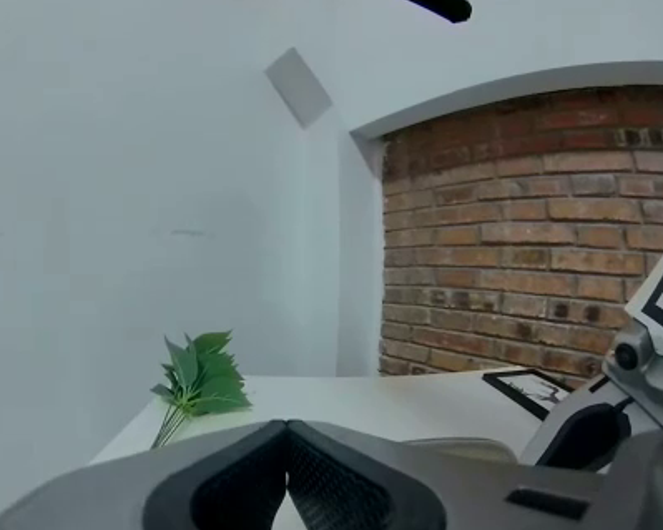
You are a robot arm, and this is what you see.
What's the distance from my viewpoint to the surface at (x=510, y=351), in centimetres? 58 centimetres
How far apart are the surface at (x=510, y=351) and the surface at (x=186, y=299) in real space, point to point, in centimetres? 83 centimetres
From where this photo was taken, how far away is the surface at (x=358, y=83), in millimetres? 740 millimetres
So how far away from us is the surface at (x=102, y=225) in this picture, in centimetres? 39 centimetres
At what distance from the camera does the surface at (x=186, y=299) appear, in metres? 0.52 metres
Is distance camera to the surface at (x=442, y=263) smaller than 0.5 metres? no
